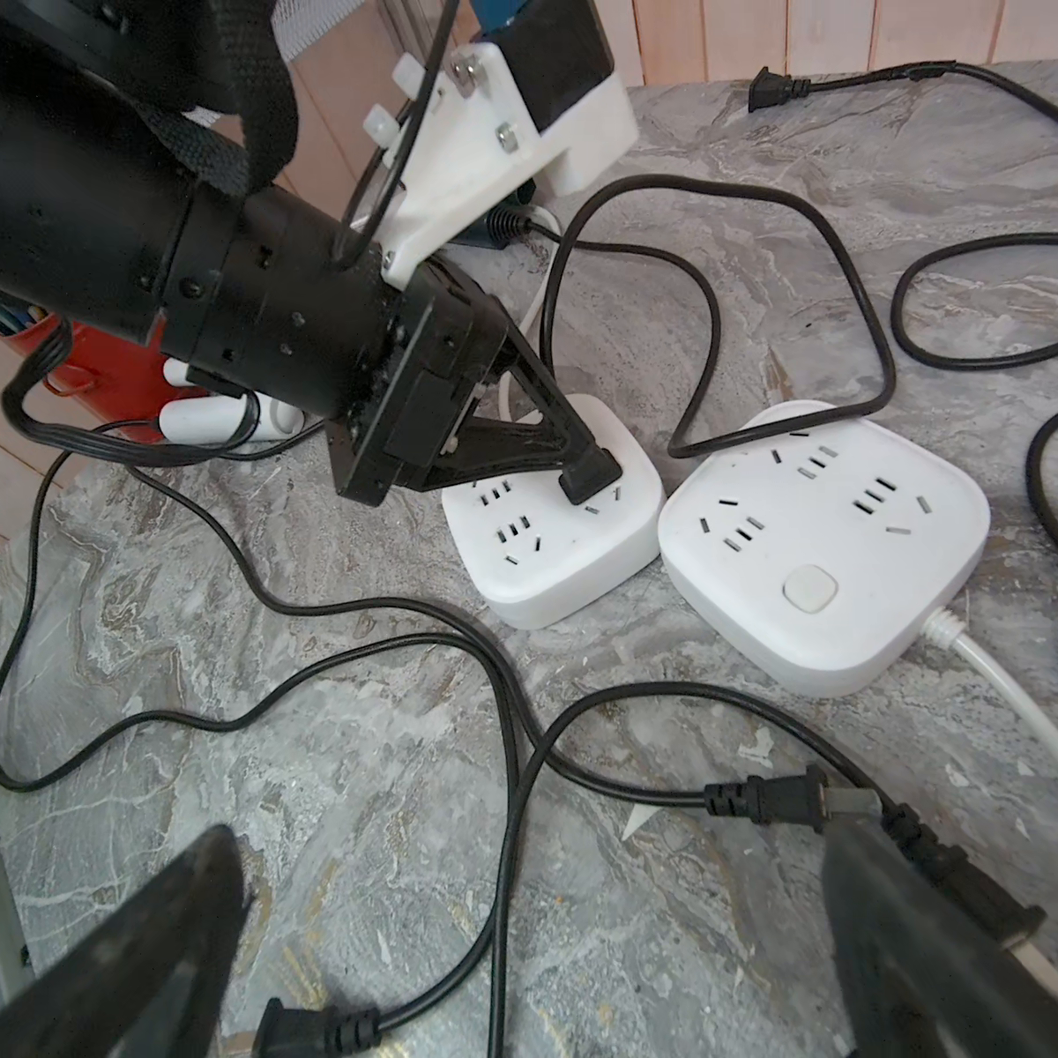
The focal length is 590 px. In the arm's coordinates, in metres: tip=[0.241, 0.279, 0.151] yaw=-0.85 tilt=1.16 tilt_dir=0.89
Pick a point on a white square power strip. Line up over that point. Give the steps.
White square power strip: pixel (820, 531)
Where the gripper would land: (687, 942)
Offset right in the image ≈ 0.073 m
Offset up in the image ≈ 0.118 m
Image right, in the arm's axes = (cos(yaw), sin(yaw)) = (cos(-0.85), sin(-0.85)) = (0.660, -0.751)
Image up, in the arm's axes = (-sin(yaw), cos(yaw)) = (0.751, 0.660)
Move = offset right × image right + offset up × image up = 0.073 × (0.660, -0.751) + 0.118 × (0.751, 0.660) = (0.137, 0.023) m
New position = tip + move = (0.241, 0.279) + (0.137, 0.023) = (0.378, 0.302) m
Distance to move = √(0.137² + 0.023²) = 0.139 m
Lined up before moving (within 0.02 m)? 0.139 ≥ 0.02, so no
